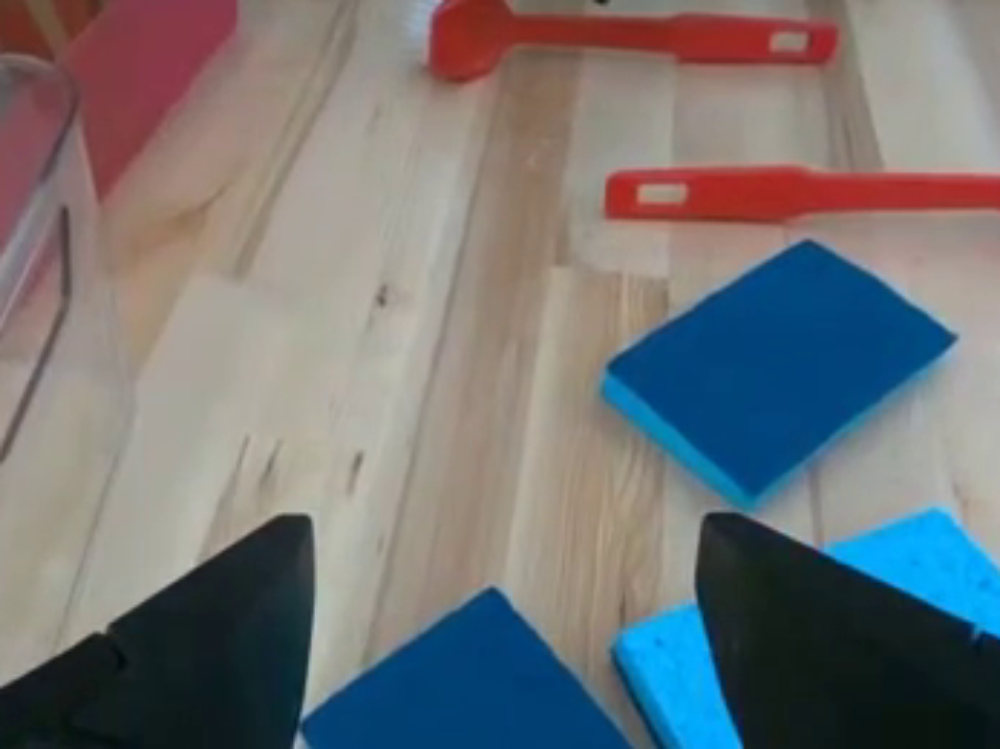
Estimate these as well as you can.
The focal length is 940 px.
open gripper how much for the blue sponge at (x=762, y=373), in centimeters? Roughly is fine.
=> 6 cm.
